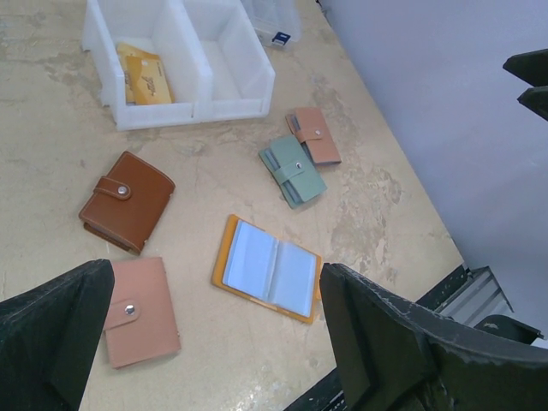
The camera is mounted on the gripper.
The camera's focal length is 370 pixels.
Looking through the camera, which side of the green wallet at <288, 163> does the brown wallet at <119, 214> not sit on, left or right?
1. right
2. left
1
After a 90-degree clockwise rotation of the image, is the green wallet at <288, 163> positioned above or below the brown wallet at <119, 214>?
1. above
2. below
2
